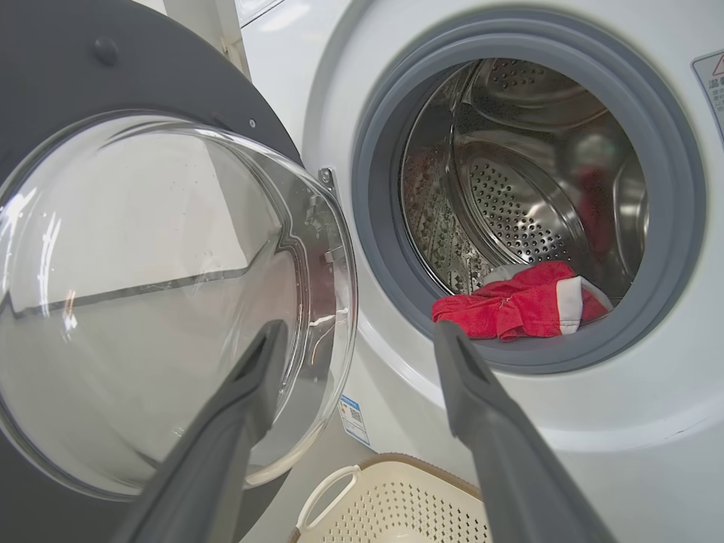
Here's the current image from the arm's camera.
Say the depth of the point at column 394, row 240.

45.1 cm or so.

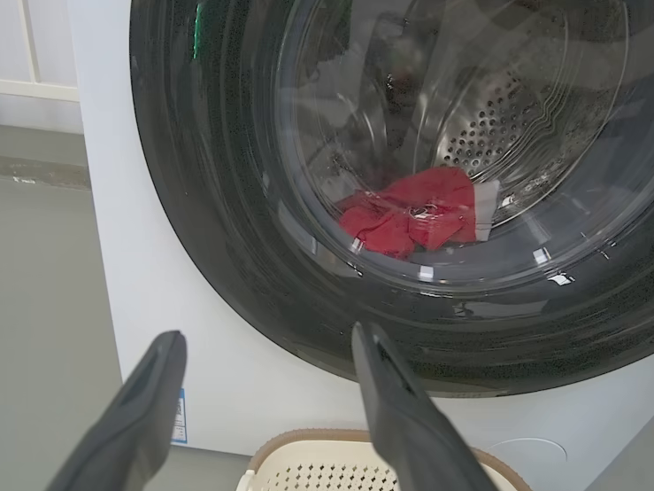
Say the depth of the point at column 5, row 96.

95.0 cm or so.

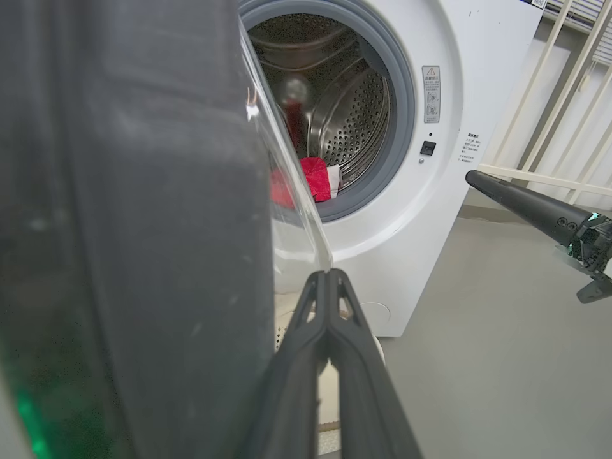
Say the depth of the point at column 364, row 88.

66.5 cm or so.

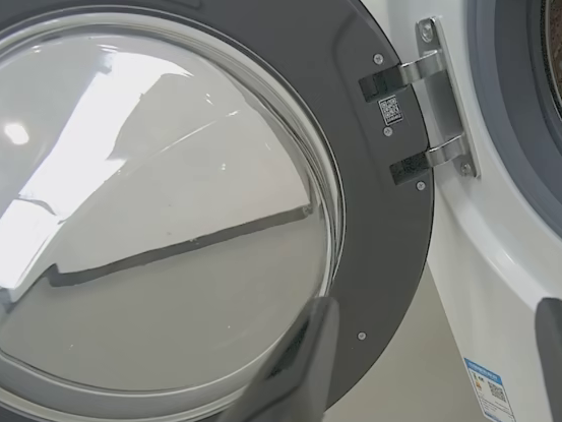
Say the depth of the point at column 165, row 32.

34.8 cm or so.

